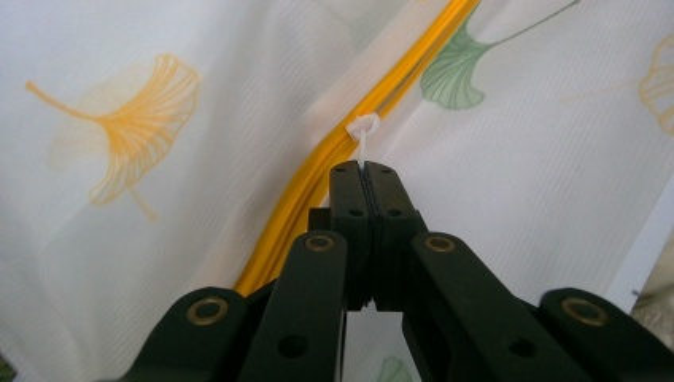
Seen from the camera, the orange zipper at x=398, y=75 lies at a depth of 5.2 inches.
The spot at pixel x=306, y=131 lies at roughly 4.9 inches from the camera.
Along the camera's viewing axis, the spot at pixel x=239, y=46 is 5.0 inches out.
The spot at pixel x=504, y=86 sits 5.4 inches from the camera.
